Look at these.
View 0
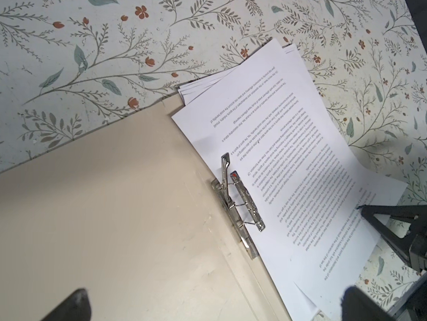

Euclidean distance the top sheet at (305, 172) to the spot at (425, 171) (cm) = 29.3
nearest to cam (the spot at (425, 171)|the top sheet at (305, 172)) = top sheet at (305, 172)
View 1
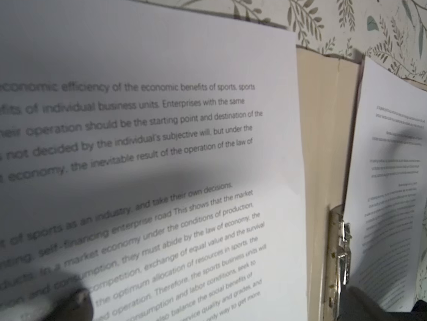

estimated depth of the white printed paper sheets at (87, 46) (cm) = 8.9
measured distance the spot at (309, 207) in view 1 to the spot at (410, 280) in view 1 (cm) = 28.1
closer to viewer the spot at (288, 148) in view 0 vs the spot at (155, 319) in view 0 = spot at (155, 319) in view 0
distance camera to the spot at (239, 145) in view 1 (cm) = 13.5
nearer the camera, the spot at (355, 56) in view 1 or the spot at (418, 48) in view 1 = spot at (355, 56) in view 1
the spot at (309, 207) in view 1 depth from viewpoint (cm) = 17.9
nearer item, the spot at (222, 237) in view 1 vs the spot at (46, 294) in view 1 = spot at (46, 294) in view 1
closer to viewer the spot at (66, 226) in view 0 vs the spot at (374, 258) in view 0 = spot at (66, 226) in view 0
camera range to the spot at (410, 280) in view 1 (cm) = 34.1
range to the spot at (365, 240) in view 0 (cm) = 38.2
